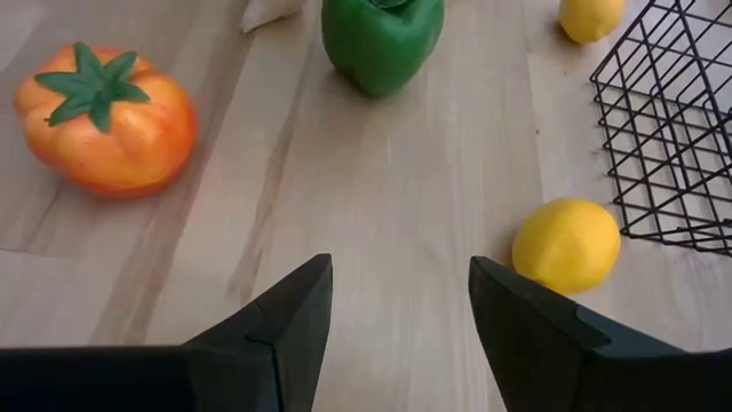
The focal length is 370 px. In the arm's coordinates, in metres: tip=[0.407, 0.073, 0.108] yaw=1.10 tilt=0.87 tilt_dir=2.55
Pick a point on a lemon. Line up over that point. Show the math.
Lemon: pixel (565, 251)
Where the gripper would land: (358, 337)
Offset right in the image ≈ 0.110 m
Offset up in the image ≈ 0.042 m
Image right, in the arm's axes = (cos(yaw), sin(yaw)) = (cos(1.10), sin(1.10)) = (0.454, 0.891)
Image up, in the arm's axes = (-sin(yaw), cos(yaw)) = (-0.891, 0.454)
Move = offset right × image right + offset up × image up = 0.110 × (0.454, 0.891) + 0.042 × (-0.891, 0.454) = (0.013, 0.117) m
New position = tip + move = (0.407, 0.073) + (0.013, 0.117) = (0.420, 0.190) m
Length of the move = √(0.013² + 0.117²) = 0.118 m
Already lined up (within 0.02 m)? 0.118 ≥ 0.02, so no
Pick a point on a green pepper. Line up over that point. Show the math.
Green pepper: pixel (380, 32)
Where the gripper would land: (358, 337)
Offset right in the image ≈ 0.002 m
Offset up in the image ≈ 0.164 m
Image right, in the arm's axes = (cos(yaw), sin(yaw)) = (cos(1.10), sin(1.10)) = (0.454, 0.891)
Image up, in the arm's axes = (-sin(yaw), cos(yaw)) = (-0.891, 0.454)
Move = offset right × image right + offset up × image up = 0.002 × (0.454, 0.891) + 0.164 × (-0.891, 0.454) = (-0.145, 0.076) m
New position = tip + move = (0.407, 0.073) + (-0.145, 0.076) = (0.262, 0.149) m
Length of the move = √((-0.145)² + 0.076²) = 0.164 m
Already lined up (within 0.02 m)? 0.164 ≥ 0.02, so no
